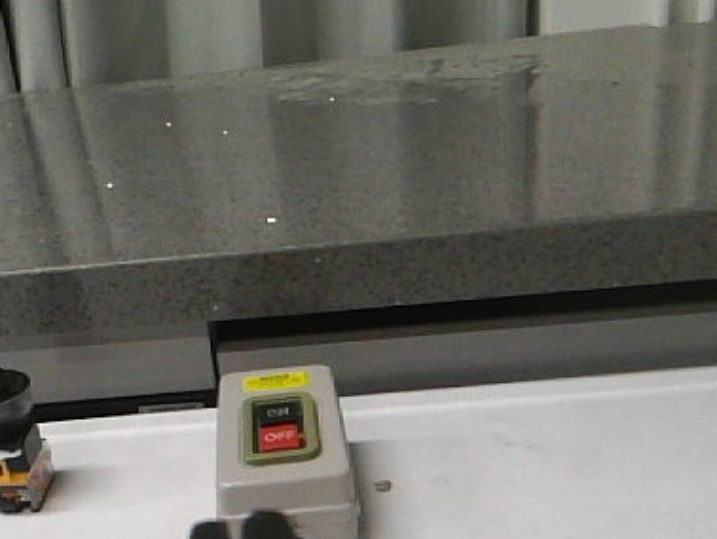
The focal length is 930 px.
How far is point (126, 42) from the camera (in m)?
1.101
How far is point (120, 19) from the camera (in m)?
1.087
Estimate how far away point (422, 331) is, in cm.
52.7
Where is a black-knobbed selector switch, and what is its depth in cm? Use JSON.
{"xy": [2, 443], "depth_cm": 44.5}
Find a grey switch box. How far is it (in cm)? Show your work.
Pixel: (287, 467)
Edge pixels: (217, 466), (353, 466)
Size in pixels = 353 − 217 = 136 px
True size ≈ 5.7 cm
Depth = focal length × true size ÷ size in pixels = 930 × 5.7 ÷ 136 = 39.0 cm
